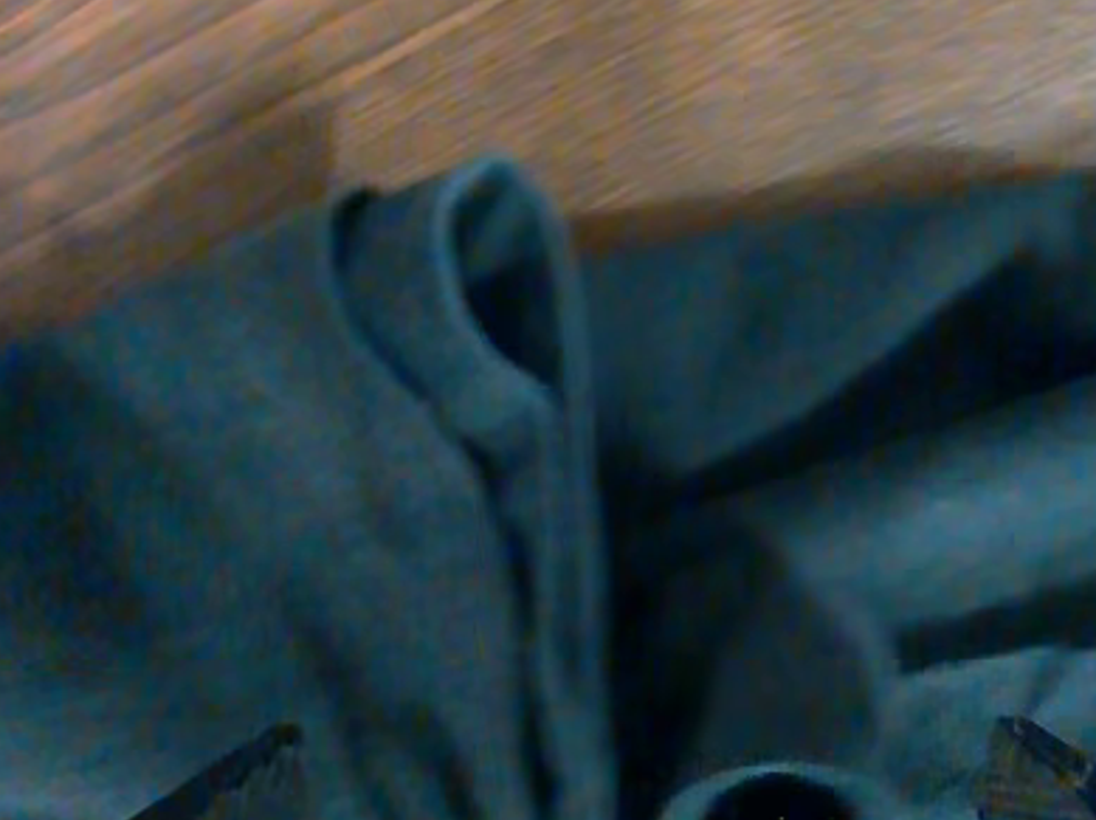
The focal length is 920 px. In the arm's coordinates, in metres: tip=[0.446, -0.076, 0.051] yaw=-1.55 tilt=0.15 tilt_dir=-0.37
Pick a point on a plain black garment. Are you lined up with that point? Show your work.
Plain black garment: pixel (643, 531)
Spot straight below the gripper: (632, 587)
Offset right in the picture ≈ 0.002 m
Offset up in the picture ≈ 0.007 m
Picture right, in the arm's axes = (cos(yaw), sin(yaw)) = (cos(-1.55), sin(-1.55)) = (0.021, -1.000)
Picture up, in the arm's axes = (-sin(yaw), cos(yaw)) = (1.000, 0.021)
Move = offset right × picture right + offset up × picture up = 0.002 × (0.021, -1.000) + 0.007 × (1.000, 0.021) = (0.007, -0.002) m
Goal = tip + move = (0.446, -0.076) + (0.007, -0.002) = (0.453, -0.078) m
Length of the move = √(0.007² + (-0.002)²) = 0.007 m
Lined up (within 0.02 m)? 0.007 < 0.02, so yes
